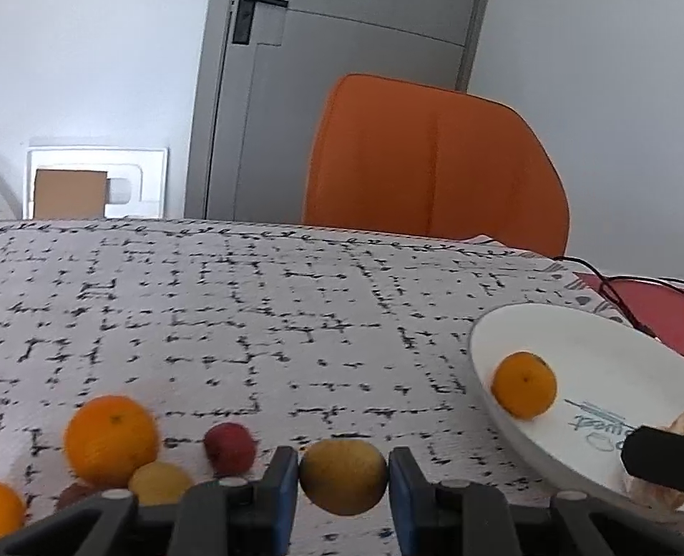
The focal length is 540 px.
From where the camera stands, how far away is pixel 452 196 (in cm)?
86.0

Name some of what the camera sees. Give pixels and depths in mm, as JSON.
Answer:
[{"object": "grey door", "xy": [352, 28], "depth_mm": 1573}, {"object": "plate", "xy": [602, 350], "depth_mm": 360}, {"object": "orange chair", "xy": [434, 164], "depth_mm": 847}, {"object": "yellowish fruit", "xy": [159, 480], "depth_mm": 189}, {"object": "red fruit", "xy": [230, 448], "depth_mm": 219}, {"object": "yellow-brown round fruit", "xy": [343, 476], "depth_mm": 128}]

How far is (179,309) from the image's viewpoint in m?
0.344

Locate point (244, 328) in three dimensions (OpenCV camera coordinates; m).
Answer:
(-0.062, 0.031, 0.336)

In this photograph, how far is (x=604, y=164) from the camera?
1.137 m

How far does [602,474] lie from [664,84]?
1023mm

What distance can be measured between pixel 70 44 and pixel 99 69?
130mm

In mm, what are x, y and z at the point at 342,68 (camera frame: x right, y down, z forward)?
(0, -676, 1626)

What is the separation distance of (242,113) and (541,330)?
1.443 m

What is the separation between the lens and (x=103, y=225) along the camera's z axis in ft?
1.510

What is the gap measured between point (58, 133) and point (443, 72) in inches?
50.18

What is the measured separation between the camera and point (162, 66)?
1483mm

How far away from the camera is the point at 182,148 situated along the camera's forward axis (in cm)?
161.0

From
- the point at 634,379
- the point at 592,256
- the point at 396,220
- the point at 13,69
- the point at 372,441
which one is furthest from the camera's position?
the point at 13,69

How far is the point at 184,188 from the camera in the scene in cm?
166.2

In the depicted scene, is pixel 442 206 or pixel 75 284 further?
pixel 442 206

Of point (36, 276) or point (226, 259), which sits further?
point (226, 259)

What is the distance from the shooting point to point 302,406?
0.913 ft
